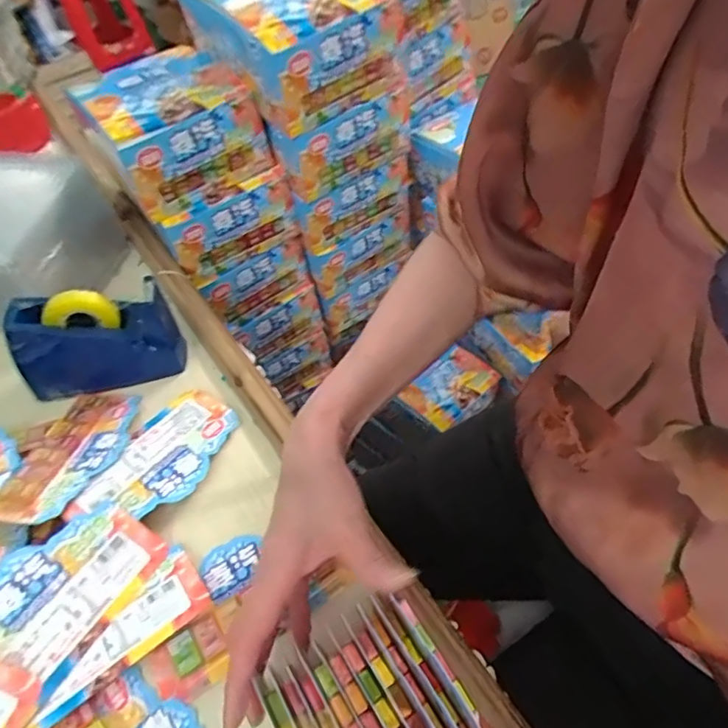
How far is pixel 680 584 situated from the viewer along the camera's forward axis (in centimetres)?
22.7

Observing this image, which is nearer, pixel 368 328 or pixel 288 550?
pixel 288 550

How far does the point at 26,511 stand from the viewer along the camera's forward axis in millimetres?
399

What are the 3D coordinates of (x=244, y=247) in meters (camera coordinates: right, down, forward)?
(-0.143, -0.139, 0.652)

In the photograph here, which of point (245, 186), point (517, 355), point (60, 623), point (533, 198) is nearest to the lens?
point (533, 198)

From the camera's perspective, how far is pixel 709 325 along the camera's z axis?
7.76 inches

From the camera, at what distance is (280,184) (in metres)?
0.631

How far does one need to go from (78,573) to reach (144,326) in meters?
0.216

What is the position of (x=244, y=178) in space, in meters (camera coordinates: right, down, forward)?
(-0.135, -0.208, 0.613)

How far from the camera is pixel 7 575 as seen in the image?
356mm

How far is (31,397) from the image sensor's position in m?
0.508

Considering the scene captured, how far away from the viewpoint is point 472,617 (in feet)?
1.994

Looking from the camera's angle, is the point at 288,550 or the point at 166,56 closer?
the point at 288,550

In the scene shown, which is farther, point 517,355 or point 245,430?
point 517,355

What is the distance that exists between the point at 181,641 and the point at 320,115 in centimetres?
48.4

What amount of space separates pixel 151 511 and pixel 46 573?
7.6cm

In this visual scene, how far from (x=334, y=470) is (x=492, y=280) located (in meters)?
0.160

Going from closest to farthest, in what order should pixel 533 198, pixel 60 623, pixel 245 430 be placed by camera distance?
pixel 533 198
pixel 60 623
pixel 245 430

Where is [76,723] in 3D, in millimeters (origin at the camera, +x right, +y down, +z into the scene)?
(-176, 220, 333)

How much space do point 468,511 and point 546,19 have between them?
0.412 meters

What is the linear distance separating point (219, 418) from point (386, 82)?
39.2 centimetres

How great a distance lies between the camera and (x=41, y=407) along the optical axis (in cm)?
50.8

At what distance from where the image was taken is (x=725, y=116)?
6.78 inches
